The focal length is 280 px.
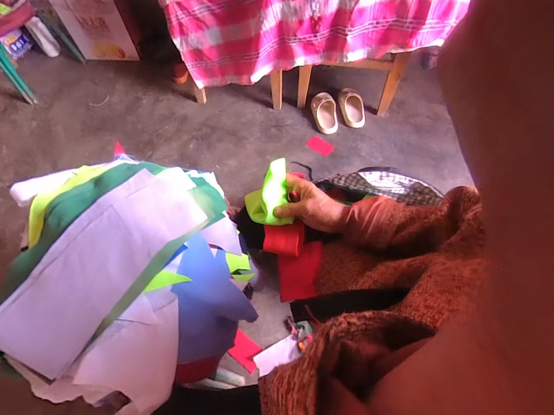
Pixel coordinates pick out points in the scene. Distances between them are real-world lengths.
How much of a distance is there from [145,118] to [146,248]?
1062 millimetres

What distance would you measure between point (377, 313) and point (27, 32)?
1.913m

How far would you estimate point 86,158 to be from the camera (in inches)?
44.15

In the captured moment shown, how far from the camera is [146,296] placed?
0.326 m

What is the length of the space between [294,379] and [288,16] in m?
0.929

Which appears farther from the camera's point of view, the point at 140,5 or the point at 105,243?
the point at 140,5

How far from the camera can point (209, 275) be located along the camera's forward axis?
373 millimetres

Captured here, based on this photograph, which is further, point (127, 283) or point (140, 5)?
point (140, 5)

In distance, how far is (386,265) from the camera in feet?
1.266

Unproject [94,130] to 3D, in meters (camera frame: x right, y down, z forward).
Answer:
(-0.764, -0.324, 1.181)

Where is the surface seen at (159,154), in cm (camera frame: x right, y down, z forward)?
(-46.9, -21.1, 112.3)

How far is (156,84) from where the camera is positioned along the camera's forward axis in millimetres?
1302

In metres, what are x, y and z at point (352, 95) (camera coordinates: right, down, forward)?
(0.311, -0.465, 1.167)

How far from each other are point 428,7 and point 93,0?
1273 millimetres

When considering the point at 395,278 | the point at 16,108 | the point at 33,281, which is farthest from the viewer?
the point at 16,108

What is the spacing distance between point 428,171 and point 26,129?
1636 mm

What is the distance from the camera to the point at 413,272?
363 millimetres

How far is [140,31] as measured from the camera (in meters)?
1.412

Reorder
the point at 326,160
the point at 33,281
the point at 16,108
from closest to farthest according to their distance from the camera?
the point at 33,281 → the point at 326,160 → the point at 16,108

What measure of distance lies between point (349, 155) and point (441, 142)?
0.365 m

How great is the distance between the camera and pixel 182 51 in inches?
41.06

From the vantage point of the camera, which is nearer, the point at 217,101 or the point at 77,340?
the point at 77,340

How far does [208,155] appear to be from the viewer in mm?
1097
